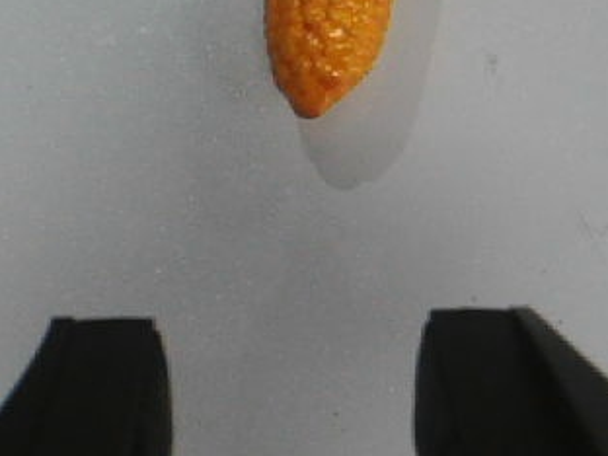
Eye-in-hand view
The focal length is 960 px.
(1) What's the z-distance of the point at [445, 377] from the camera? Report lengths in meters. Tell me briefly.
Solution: Relative to the camera, the point at [445, 377] sits at a depth of 0.100 meters.
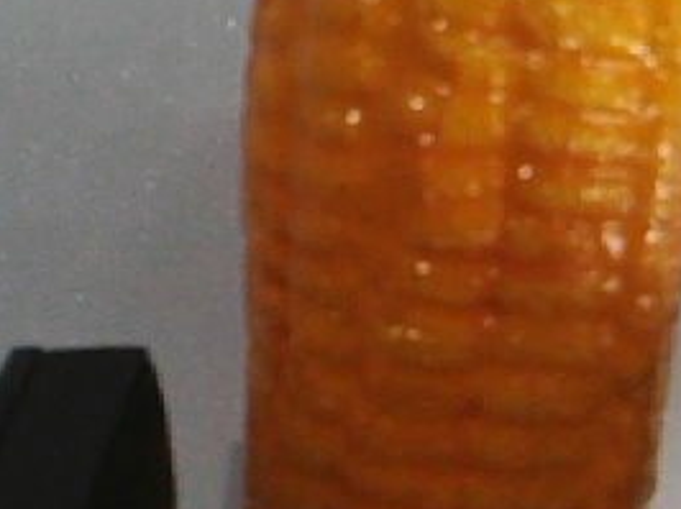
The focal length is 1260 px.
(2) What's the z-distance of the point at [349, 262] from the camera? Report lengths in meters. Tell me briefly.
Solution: Relative to the camera, the point at [349, 262] sits at a depth of 0.105 meters.
